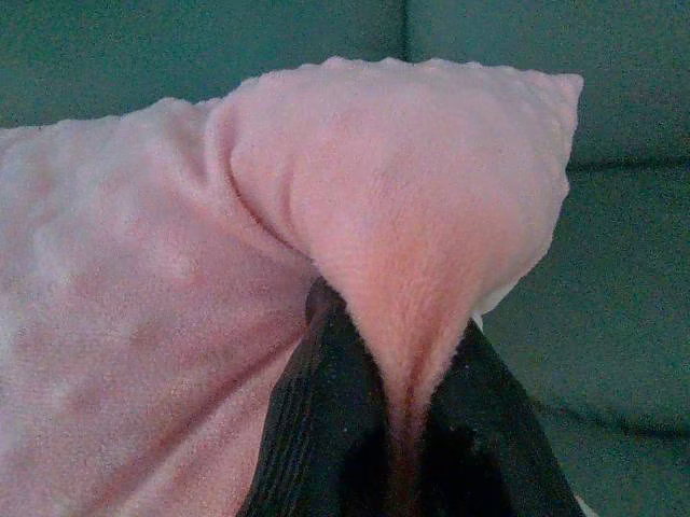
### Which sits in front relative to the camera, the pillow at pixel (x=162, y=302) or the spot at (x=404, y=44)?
The pillow at pixel (x=162, y=302)

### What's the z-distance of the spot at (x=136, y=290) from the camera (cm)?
9.8 cm

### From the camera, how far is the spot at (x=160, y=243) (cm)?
10.3 cm

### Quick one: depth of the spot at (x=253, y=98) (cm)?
11.3 cm

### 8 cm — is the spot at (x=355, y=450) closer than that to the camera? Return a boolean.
True

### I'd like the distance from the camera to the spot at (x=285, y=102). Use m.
0.103 m

